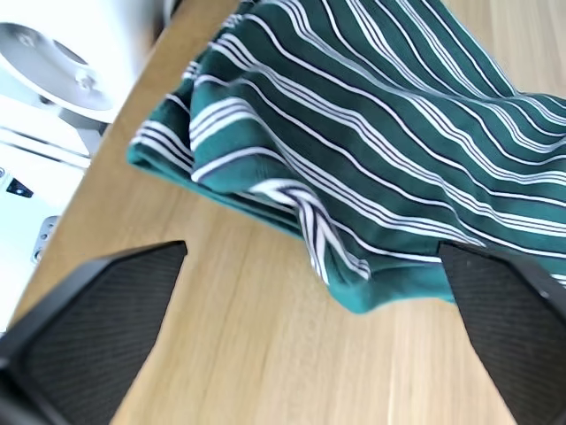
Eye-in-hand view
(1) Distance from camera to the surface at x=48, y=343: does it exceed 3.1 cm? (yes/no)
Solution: Yes
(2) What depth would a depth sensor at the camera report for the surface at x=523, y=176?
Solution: That's 20.4 cm.
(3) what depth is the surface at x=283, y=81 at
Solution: The surface at x=283, y=81 sits about 14.2 cm away.
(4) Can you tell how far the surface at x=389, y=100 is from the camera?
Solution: About 16.3 cm from the camera.
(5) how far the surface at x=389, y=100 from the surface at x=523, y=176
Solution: Approximately 13.1 cm.
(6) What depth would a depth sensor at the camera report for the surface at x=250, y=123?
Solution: 10.7 cm.
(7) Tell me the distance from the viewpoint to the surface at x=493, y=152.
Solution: Close to 19.9 cm.
